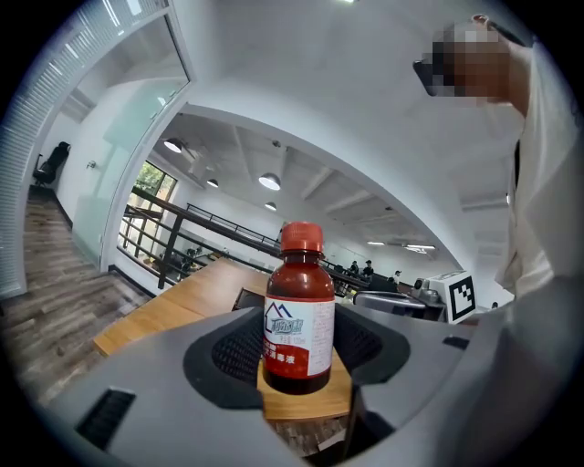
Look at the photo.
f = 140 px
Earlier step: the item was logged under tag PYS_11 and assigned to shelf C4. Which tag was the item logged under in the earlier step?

The item was logged under tag PYS_11.

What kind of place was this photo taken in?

An indoor office or workspace

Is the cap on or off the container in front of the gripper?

On

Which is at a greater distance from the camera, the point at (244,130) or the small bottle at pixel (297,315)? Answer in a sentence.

Between the point at (244,130) and the small bottle at pixel (297,315), the greater distance from the camera belongs to the point at (244,130).

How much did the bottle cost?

The photo doesn't show a price, so I can't tell what the bottle cost.

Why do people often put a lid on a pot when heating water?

A lid traps heat and steam, so the water boils faster.

